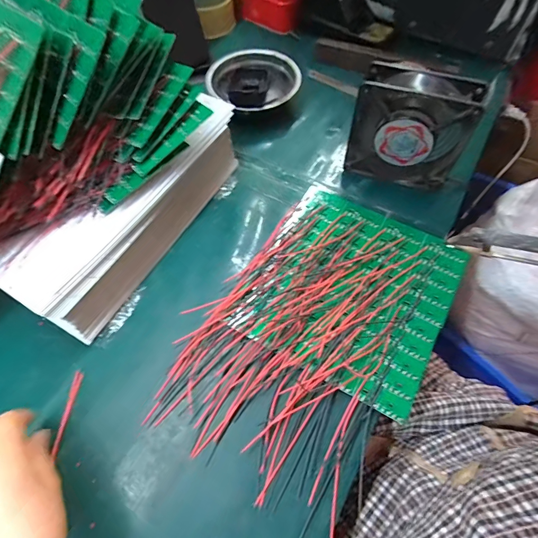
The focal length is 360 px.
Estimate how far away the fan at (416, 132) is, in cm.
40.1
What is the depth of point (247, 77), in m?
0.482
